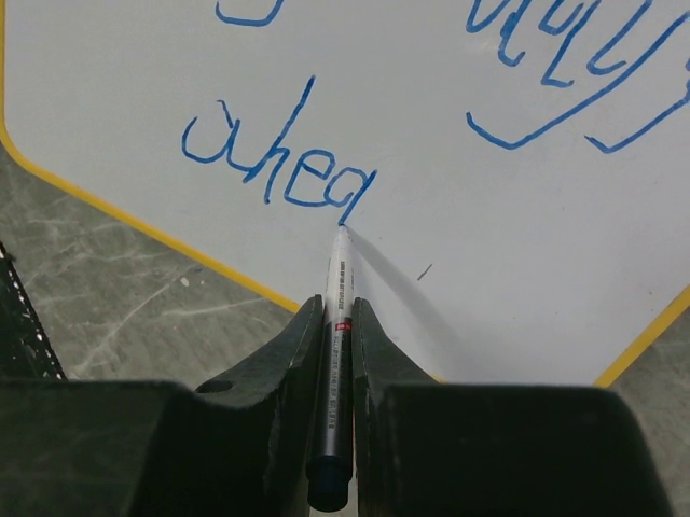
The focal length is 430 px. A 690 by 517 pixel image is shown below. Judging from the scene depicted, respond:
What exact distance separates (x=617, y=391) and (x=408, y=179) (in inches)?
9.37

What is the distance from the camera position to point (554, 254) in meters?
0.178

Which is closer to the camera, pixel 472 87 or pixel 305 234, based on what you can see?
pixel 472 87

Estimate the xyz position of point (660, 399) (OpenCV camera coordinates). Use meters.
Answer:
(0.215, 0.100, 0.294)

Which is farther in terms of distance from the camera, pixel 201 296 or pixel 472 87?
pixel 201 296

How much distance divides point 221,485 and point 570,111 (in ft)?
0.550

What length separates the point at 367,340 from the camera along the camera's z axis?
4.13 inches

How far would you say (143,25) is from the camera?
0.188 m

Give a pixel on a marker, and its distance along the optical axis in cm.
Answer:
(337, 323), 13.4 cm

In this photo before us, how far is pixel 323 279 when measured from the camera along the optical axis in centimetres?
21.1

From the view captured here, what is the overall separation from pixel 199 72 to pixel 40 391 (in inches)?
7.30

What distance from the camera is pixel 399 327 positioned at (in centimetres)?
20.9

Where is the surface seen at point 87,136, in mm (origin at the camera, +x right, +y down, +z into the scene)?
(-135, -61, 213)

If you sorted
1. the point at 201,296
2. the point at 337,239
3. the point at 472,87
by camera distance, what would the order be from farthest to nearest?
the point at 201,296 → the point at 337,239 → the point at 472,87

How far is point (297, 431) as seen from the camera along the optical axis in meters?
0.085

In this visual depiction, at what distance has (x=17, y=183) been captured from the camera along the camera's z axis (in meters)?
0.375

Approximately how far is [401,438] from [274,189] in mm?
178

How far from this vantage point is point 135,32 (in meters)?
0.190
